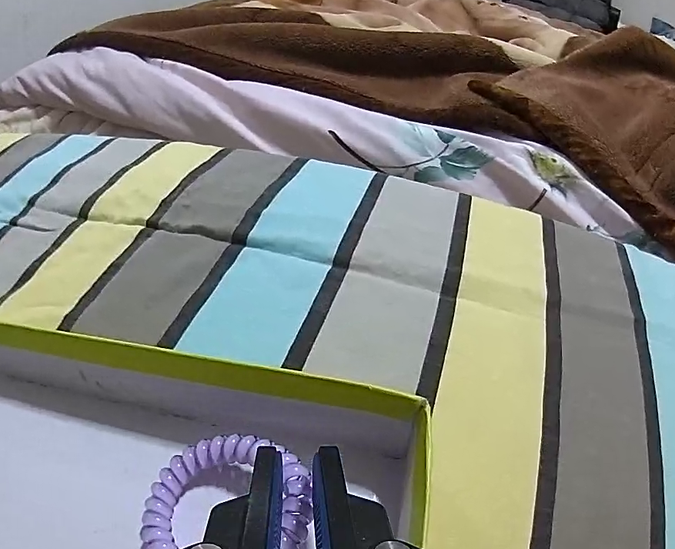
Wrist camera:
Q: Is the separation between point [464, 97] and the camera under 200 mm?
A: Yes
B: No
A: B
Q: When you look at this picture and think about how far things are from the camera, which would you say is nearer, point [340, 507] or point [373, 292]?
A: point [373, 292]
B: point [340, 507]
A: B
Q: Say which is nearer to the lens: point [405, 237] or point [126, 88].
A: point [405, 237]
B: point [126, 88]
A: A
